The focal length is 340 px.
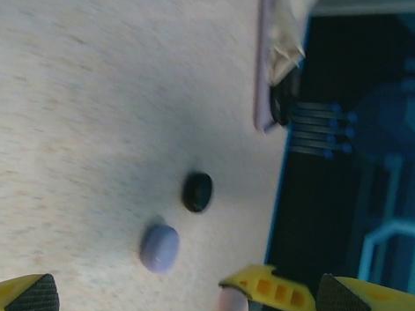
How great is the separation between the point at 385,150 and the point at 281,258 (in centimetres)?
34.8

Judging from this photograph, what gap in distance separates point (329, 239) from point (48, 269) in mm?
720

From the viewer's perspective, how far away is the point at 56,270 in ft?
0.775

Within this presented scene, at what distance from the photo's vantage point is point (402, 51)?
80.1 centimetres

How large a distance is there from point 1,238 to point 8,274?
2.5 centimetres

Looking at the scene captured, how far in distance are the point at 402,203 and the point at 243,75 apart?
50.2cm

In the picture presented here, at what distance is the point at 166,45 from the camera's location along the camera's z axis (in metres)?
0.323

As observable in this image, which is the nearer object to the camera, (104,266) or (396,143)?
(104,266)

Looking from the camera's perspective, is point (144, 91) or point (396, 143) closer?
point (144, 91)

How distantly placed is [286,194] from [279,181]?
0.115 feet

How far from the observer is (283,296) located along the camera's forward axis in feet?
0.781

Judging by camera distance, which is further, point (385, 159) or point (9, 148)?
point (385, 159)

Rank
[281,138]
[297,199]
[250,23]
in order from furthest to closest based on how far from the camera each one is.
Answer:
[297,199] → [281,138] → [250,23]

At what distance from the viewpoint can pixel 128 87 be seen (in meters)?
0.281

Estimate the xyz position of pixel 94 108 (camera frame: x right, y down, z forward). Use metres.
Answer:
(-0.084, -0.035, 0.250)

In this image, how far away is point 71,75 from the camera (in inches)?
8.93

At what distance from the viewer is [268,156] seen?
0.696m

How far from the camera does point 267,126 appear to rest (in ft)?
2.102

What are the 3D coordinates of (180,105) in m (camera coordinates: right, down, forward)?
(-0.029, -0.052, 0.360)

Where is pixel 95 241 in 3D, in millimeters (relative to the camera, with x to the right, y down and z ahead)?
(-91, 70, 270)

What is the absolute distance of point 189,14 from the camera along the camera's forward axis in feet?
1.157

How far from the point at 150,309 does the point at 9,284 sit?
1.057ft

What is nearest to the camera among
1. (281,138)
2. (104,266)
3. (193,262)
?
(104,266)
